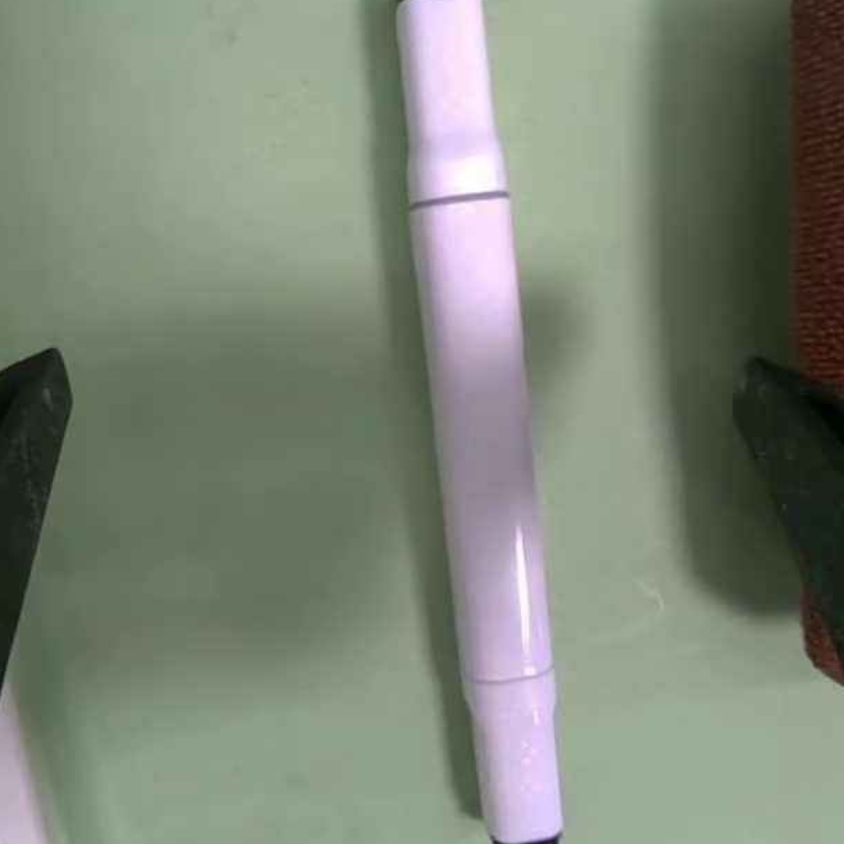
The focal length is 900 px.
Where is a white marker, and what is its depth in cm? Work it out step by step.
Position in the image: (458, 197)
Edge pixels: (435, 416), (528, 406)
Span in the image = √((528 - 435)² + (416 - 406)²) = 94 px
Physical span ≈ 1.5 cm
Distance = focal length · physical span / span in the image = 900 · 1.5 / 94 = 14.4 cm
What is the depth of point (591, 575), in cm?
16.8
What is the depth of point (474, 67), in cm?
14.3
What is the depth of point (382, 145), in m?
0.156
